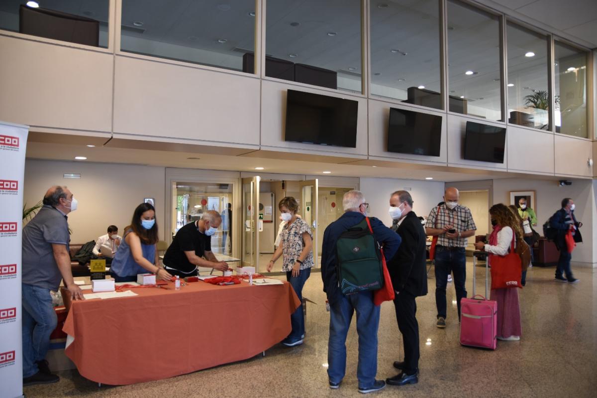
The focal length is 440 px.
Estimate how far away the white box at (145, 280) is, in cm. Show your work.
Edge pixels: (137, 279), (156, 279)
Physical span ≈ 18.3 cm
Apparent span = 156 − 137 = 19 px
Distance from the camera = focal length × physical span ÷ apparent span = 440 × 18.3 ÷ 19 = 423.8 cm
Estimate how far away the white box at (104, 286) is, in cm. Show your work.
Edge pixels: (91, 286), (114, 284)
Physical span ≈ 20.5 cm
Apparent span = √((114 − 91)² + (286 − 284)²) = 23 px
Distance from the camera = focal length × physical span ÷ apparent span = 440 × 20.5 ÷ 23 = 392.2 cm
